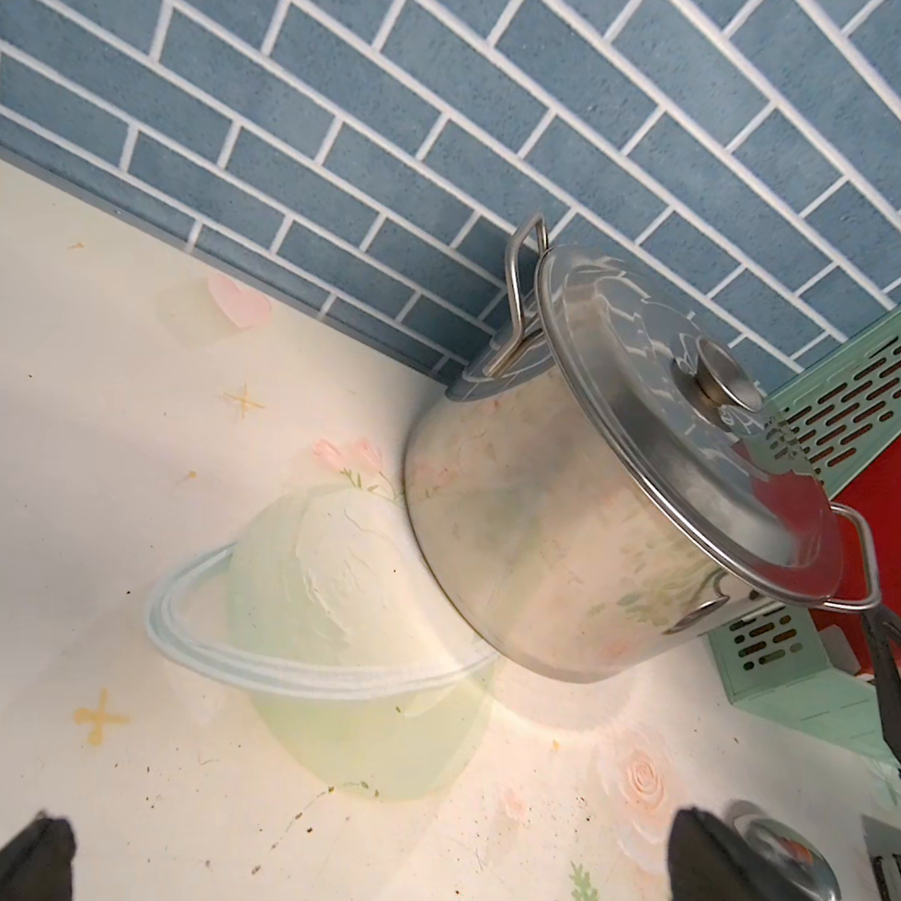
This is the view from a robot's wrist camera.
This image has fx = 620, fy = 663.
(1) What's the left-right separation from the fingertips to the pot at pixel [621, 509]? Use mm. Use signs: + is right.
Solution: 141
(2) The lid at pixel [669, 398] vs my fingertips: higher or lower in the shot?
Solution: higher
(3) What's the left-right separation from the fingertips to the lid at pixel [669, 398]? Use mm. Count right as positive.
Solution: 175
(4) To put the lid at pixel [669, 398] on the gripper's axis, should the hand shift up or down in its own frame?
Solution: down
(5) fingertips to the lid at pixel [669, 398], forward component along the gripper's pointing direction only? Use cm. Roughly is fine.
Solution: 28
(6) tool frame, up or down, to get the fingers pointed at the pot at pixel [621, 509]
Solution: down
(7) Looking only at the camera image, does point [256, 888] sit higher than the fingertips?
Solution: no
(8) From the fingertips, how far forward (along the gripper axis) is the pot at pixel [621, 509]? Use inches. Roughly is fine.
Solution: 9
